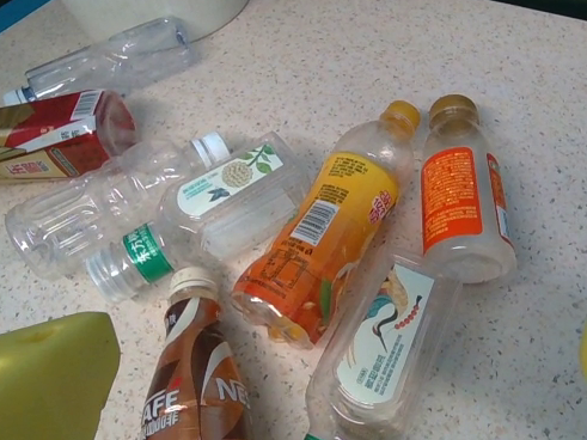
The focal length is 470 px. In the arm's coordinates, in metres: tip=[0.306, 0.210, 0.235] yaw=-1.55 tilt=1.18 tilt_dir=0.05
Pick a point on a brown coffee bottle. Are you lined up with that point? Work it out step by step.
Brown coffee bottle: at (195, 384)
Going straight down, the gripper lands: below the image
Error right in the image ≈ -0.094 m
Error up in the image ≈ 0.039 m
Image right, in the arm's axes = (cos(yaw), sin(yaw)) = (cos(-1.55), sin(-1.55)) = (0.021, -1.000)
Image up, in the arm's axes = (-sin(yaw), cos(yaw)) = (1.000, 0.021)
Move = error right · image right + error up · image up = -0.094 · (0.021, -1.000) + 0.039 · (1.000, 0.021) = (0.037, 0.095) m
Target = tip + move = (0.306, 0.210) + (0.037, 0.095) = (0.343, 0.305) m
Length of the move = √(0.037² + 0.095²) = 0.102 m
Lined up (within 0.02 m)? 0.102 ≥ 0.02, so no
